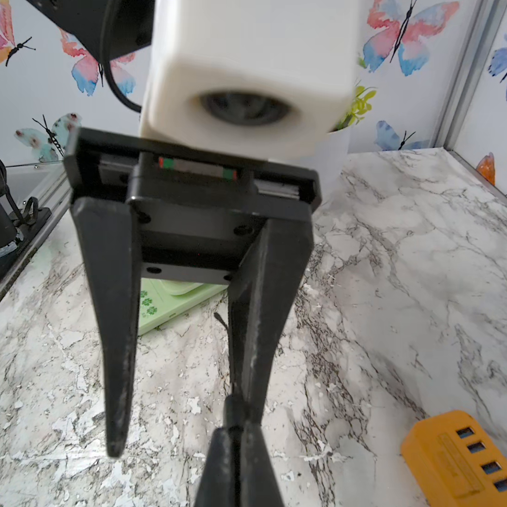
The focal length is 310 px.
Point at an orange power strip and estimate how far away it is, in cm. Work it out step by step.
Location: (477, 494)
Edge pixels: (429, 502), (499, 451)
Span in pixels = sqrt((499 - 429)^2 + (502 - 451)^2) = 87 px
Actual span ≈ 5.7 cm
Distance = focal length * actual span / span in pixels = 310 * 5.7 / 87 = 20.3 cm
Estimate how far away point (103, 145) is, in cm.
9.5
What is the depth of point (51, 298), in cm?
39.8
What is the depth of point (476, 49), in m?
0.525
